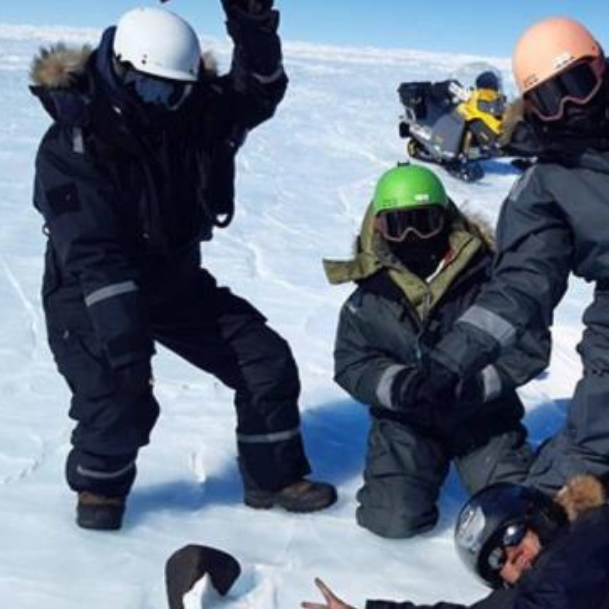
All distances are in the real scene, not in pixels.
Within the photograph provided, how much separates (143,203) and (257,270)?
3.96m

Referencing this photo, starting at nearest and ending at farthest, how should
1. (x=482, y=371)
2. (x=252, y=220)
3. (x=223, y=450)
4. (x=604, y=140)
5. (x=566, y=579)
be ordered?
(x=566, y=579) < (x=604, y=140) < (x=482, y=371) < (x=223, y=450) < (x=252, y=220)

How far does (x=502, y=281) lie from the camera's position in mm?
2929

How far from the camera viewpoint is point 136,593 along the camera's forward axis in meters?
2.90

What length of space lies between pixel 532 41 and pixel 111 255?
146 centimetres

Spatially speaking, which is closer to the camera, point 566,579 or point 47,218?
point 566,579

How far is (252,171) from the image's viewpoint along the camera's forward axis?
37.8ft

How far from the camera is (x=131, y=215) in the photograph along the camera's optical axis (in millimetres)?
3179

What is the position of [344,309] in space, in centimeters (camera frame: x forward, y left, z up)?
(359, -15, -2)

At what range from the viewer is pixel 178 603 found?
109 inches

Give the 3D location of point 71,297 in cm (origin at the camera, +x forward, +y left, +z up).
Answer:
(330, 79, 2)

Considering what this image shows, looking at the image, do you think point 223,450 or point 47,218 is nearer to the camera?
point 47,218

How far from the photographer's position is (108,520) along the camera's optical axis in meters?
3.30

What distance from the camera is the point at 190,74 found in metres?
3.04

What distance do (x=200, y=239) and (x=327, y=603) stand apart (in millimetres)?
1478

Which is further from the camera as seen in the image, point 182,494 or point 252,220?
point 252,220

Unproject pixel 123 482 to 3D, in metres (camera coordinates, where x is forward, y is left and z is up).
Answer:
(3.35, 0.64, -0.63)

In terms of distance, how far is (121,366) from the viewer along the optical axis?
3.10m

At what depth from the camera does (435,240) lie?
3429 millimetres

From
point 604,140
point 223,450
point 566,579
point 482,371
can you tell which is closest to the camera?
point 566,579

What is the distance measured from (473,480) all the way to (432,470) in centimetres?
17

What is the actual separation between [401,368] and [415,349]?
0.11 meters

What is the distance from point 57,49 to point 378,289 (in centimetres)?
134
